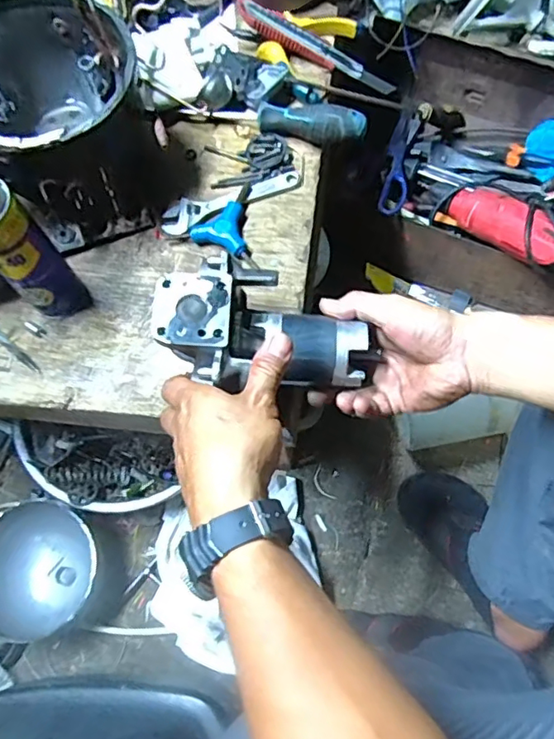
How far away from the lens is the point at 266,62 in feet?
2.114

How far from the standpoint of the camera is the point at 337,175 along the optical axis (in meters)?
0.824

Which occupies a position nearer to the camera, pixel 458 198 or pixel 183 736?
pixel 183 736

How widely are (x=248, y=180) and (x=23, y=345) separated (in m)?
0.279

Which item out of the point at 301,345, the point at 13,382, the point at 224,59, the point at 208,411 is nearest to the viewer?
the point at 208,411

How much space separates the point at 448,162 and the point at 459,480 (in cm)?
46.5

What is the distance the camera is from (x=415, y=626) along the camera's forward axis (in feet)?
2.160

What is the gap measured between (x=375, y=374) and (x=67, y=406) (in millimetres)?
283

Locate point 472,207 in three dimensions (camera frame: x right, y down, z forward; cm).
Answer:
(26.8, -21.8, 76.3)

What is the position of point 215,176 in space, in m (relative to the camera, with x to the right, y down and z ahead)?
(-0.063, -0.199, 0.607)

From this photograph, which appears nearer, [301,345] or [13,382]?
[301,345]

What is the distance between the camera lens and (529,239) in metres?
0.701

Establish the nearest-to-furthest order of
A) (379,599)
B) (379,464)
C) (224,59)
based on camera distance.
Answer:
(224,59) < (379,599) < (379,464)

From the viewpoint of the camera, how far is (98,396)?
0.521 meters

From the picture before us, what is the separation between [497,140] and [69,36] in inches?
23.05

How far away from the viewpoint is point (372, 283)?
2.653 feet

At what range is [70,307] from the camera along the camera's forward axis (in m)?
0.551

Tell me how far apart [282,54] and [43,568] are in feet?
2.331

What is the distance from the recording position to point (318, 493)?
783 mm

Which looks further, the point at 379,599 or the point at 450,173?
the point at 450,173

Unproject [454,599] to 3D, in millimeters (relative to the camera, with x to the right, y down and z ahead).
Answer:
(240, 312, 709)

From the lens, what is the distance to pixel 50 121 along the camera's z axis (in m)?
0.633

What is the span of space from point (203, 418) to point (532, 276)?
0.611 m
